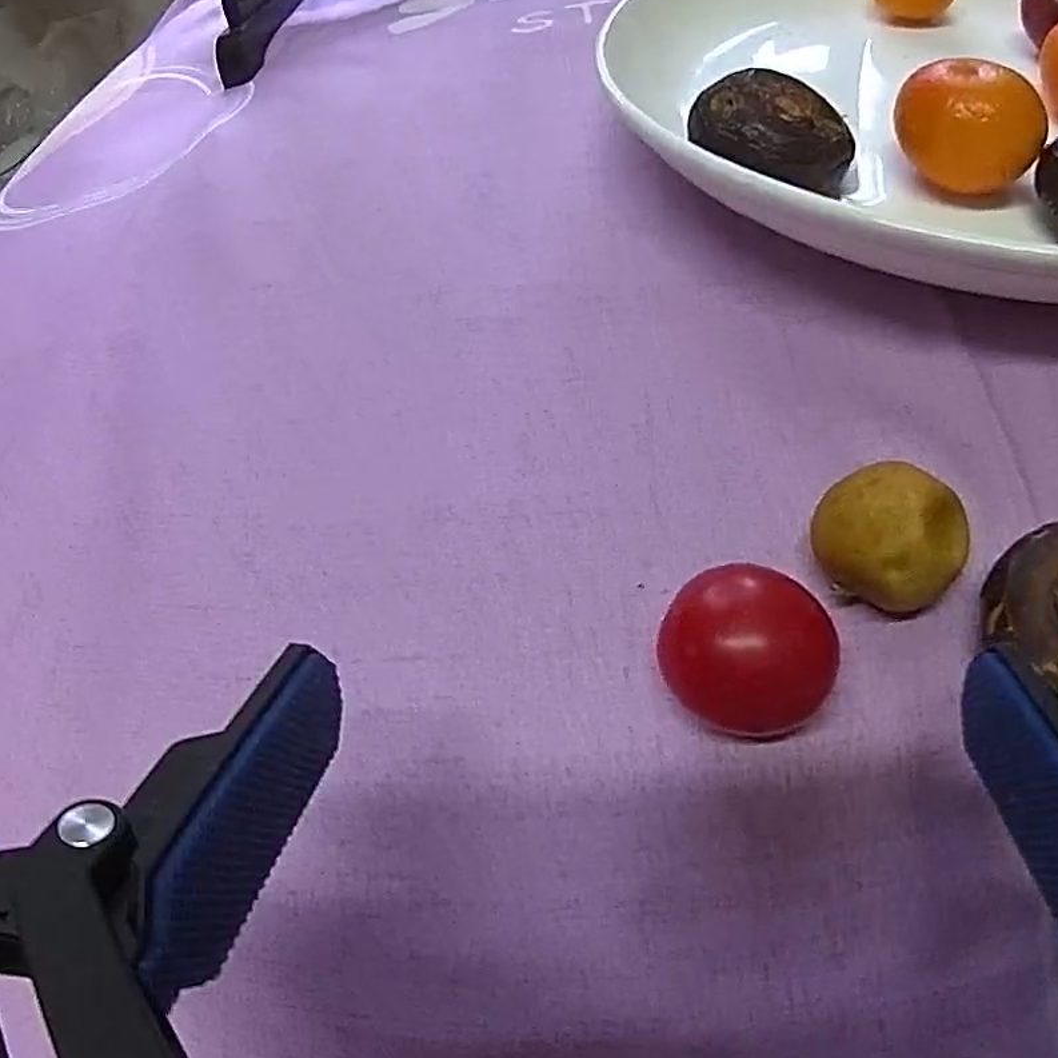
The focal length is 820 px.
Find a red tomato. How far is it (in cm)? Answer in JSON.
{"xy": [745, 649], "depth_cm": 12.6}
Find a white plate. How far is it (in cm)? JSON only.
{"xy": [782, 4], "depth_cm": 30.0}
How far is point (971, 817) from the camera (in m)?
0.12
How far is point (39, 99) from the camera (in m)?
0.96
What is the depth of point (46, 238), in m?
0.27
